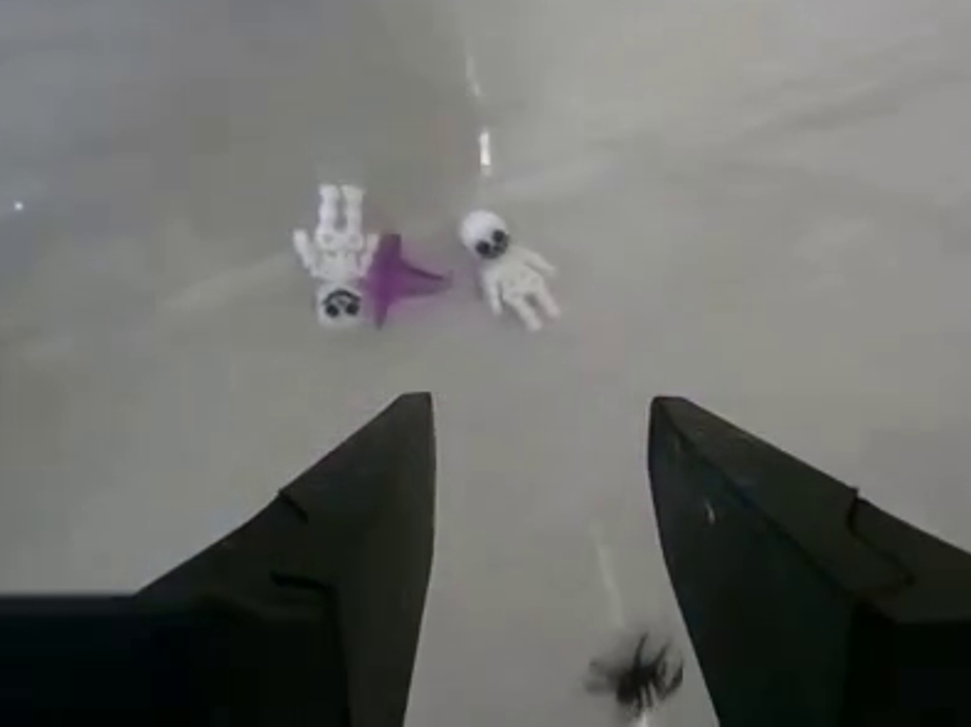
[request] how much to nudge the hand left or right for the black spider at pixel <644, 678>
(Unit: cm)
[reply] 4.8 cm to the right
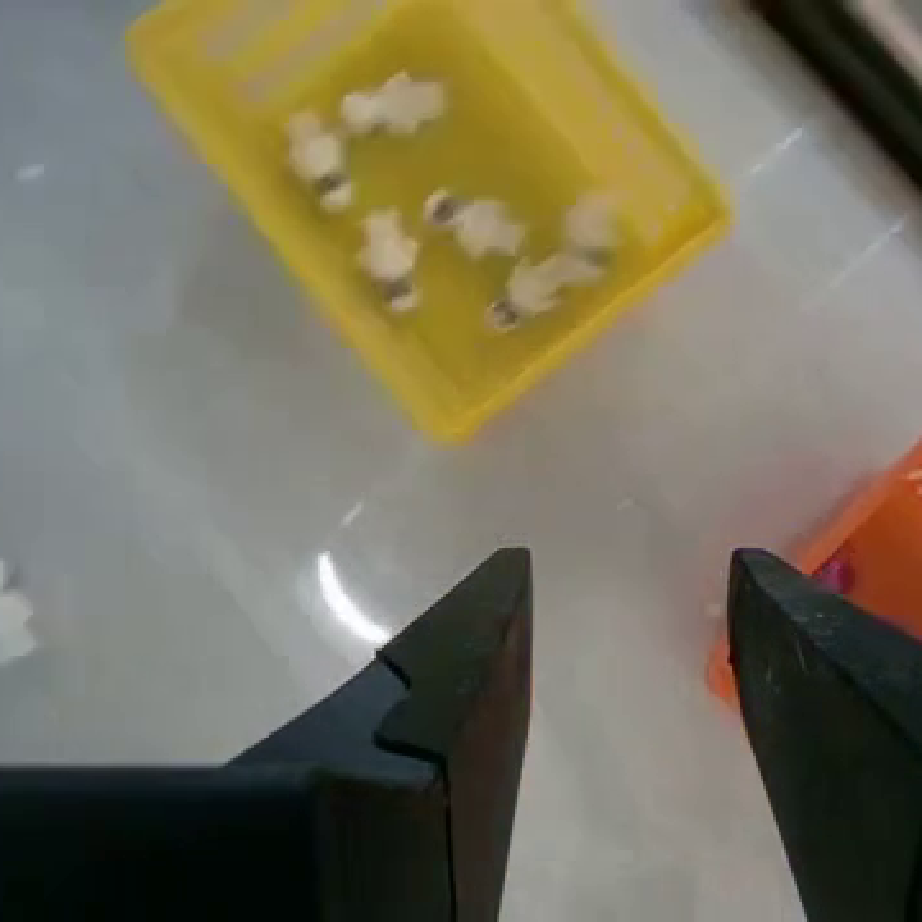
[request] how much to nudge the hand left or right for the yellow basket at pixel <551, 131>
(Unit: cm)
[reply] 1.8 cm to the left
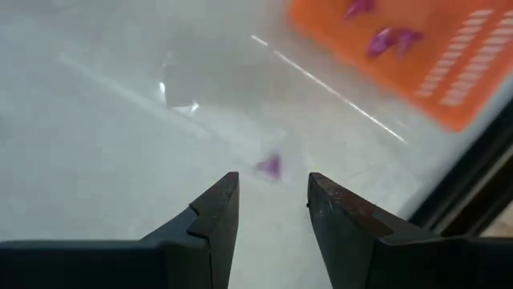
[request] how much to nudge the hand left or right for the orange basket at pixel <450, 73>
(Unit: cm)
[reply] 14.3 cm to the right
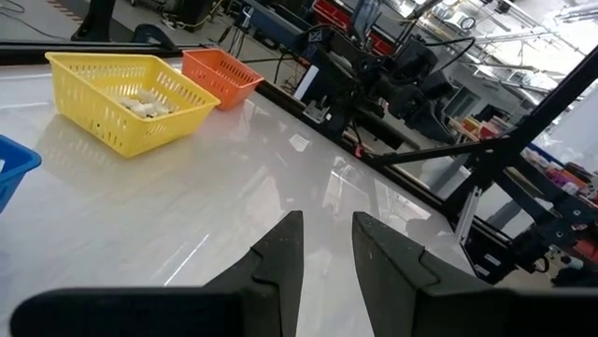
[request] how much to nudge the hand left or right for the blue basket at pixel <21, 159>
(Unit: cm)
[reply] 17.7 cm to the left
